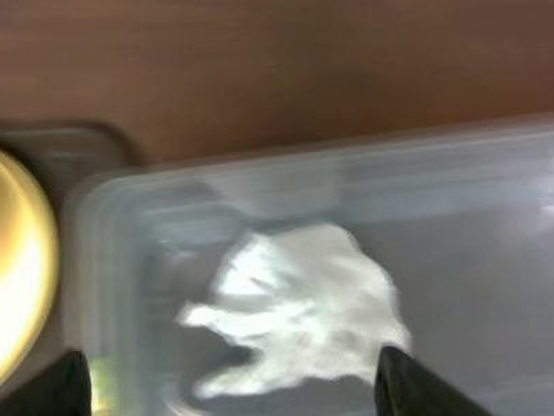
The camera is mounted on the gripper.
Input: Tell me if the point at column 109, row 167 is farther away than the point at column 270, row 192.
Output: Yes.
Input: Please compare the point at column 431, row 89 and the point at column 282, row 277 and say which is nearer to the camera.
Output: The point at column 282, row 277.
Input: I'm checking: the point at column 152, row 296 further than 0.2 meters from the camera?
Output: Yes.
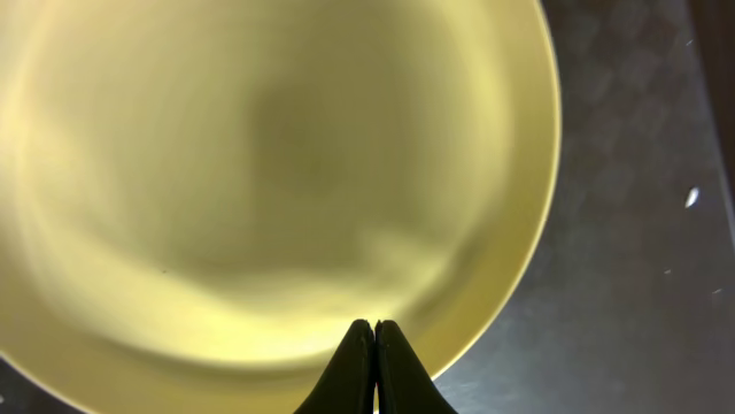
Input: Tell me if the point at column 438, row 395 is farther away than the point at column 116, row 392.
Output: No.
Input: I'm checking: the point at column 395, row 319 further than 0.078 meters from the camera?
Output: Yes.
